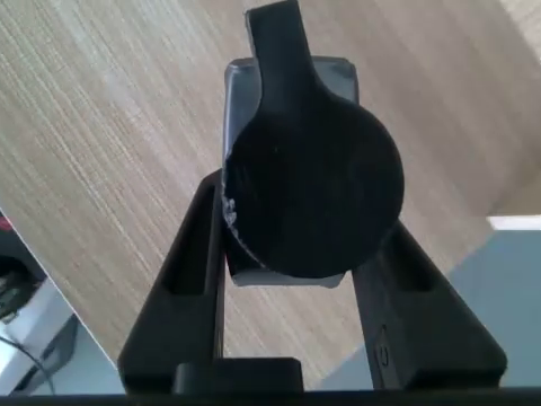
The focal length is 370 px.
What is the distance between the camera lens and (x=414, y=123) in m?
0.303

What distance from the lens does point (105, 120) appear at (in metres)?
0.250

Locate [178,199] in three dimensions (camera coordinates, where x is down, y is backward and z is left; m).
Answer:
(-0.003, -0.255, 0.064)

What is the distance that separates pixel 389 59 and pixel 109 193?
0.791ft

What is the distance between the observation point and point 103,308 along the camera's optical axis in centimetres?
23.4

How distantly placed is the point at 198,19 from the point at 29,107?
136 millimetres

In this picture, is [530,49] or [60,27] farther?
[530,49]

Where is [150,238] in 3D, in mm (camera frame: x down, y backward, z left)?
(24, -246, 81)

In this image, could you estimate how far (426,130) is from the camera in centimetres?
30.4

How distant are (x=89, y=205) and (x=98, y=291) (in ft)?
0.186

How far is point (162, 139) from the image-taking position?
10.12 inches

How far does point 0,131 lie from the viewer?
233 millimetres

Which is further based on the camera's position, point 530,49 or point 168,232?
point 530,49

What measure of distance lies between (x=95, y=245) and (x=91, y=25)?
0.157m

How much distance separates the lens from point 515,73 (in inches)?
12.70

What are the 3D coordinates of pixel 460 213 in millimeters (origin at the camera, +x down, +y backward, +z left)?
(8, -299, -150)

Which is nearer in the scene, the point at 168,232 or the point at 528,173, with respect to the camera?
the point at 168,232

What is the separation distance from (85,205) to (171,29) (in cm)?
14.3

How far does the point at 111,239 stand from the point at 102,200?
0.027 m

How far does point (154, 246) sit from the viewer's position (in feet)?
0.808

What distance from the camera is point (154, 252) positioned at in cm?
24.6
